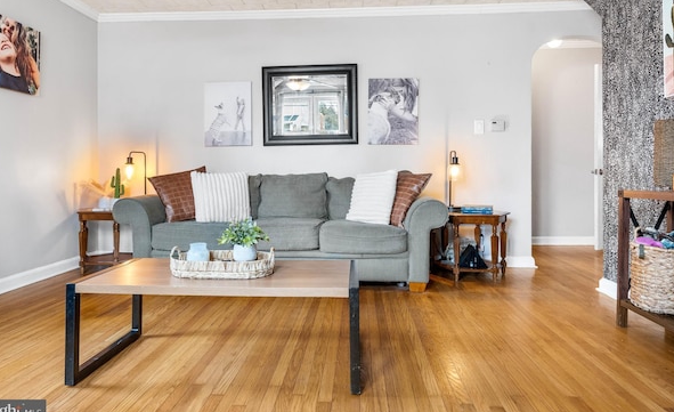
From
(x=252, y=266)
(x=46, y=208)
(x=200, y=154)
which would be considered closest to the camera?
(x=252, y=266)

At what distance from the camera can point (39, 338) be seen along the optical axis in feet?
6.97

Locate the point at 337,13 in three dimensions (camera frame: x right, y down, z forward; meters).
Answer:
(0.00, -1.81, 3.92)

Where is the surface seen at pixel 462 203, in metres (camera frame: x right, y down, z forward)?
(1.19, -0.02, 3.97)

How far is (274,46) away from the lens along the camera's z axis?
158 inches

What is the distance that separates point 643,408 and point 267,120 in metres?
3.44

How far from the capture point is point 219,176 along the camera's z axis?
354cm

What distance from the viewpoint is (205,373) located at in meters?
1.74

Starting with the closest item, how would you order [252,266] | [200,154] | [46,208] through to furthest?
1. [252,266]
2. [46,208]
3. [200,154]

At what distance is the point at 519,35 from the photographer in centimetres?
386

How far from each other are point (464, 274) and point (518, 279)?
43 cm

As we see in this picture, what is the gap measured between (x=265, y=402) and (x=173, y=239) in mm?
1968

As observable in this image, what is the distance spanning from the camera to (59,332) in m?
2.21

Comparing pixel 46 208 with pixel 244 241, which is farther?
pixel 46 208

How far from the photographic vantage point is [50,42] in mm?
3508

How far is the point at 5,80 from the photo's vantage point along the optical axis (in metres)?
3.02

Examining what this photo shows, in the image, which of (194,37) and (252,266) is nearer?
(252,266)

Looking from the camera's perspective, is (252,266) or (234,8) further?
(234,8)

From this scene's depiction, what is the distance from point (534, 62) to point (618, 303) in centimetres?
369

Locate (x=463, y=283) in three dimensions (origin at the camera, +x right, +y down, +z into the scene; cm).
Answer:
(100, 61, 332)

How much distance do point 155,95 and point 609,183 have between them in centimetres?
399

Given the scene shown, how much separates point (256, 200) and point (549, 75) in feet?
12.7

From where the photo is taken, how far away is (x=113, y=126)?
163 inches
